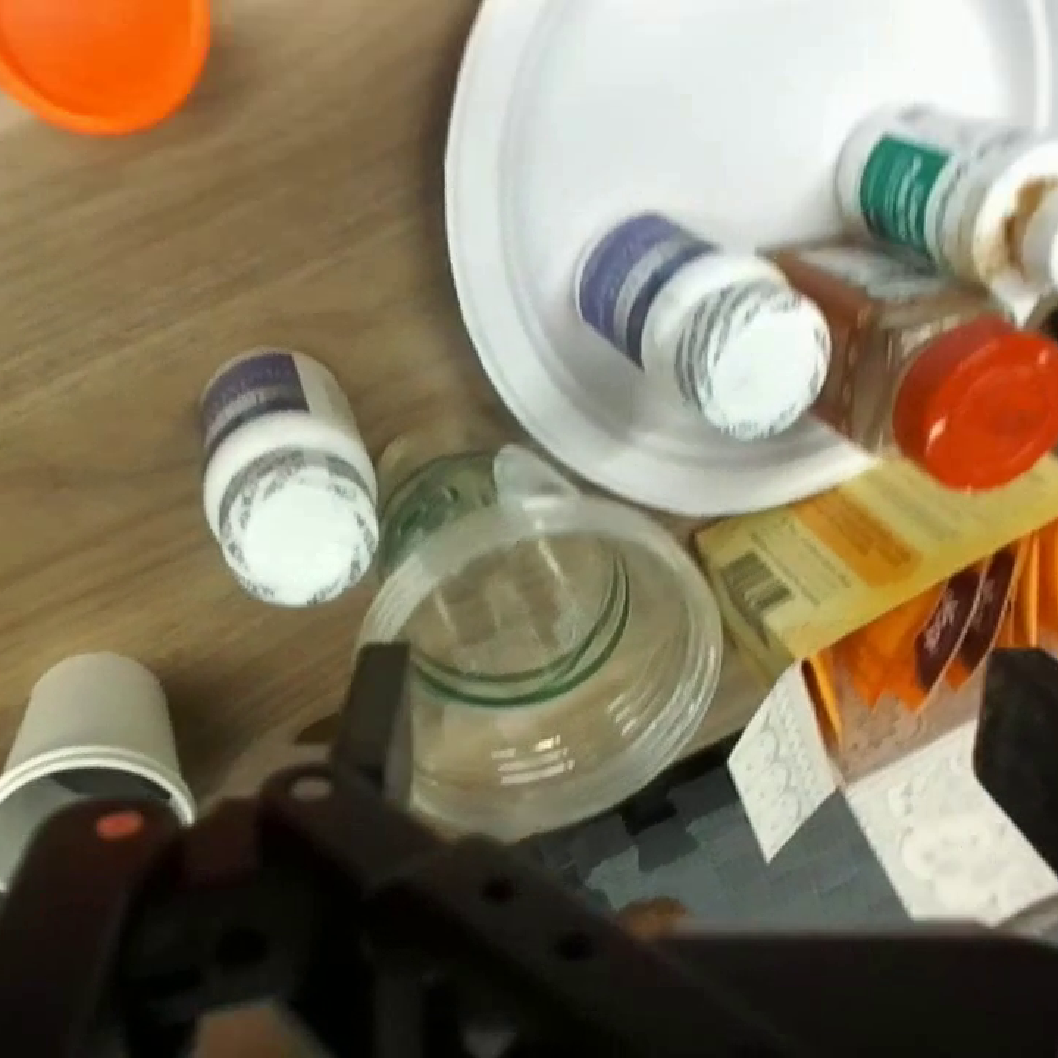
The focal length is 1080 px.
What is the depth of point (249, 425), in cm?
28.0
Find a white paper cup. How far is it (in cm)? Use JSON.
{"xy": [90, 751], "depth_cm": 31.2}
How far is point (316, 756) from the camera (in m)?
0.405
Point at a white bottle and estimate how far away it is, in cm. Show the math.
Position in the image: (691, 303)
Edges: (657, 389), (748, 253)
Apparent size = √((748 - 657)² + (389 - 253)²) = 164 px
True size ≈ 4.3 cm
Distance from the camera = focal length × true size / apparent size = 1080 × 4.3 / 164 = 28.3 cm
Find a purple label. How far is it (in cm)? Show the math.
Position in the image: (645, 252)
Edges: (599, 334), (669, 222)
Apparent size = √((669 - 599)² + (334 - 222)²) = 132 px
True size ≈ 3.8 cm
Distance from the camera = focal length × true size / apparent size = 1080 × 3.8 / 132 = 31.1 cm
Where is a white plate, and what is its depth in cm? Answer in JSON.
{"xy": [678, 108], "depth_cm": 32.8}
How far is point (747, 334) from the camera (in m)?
0.275
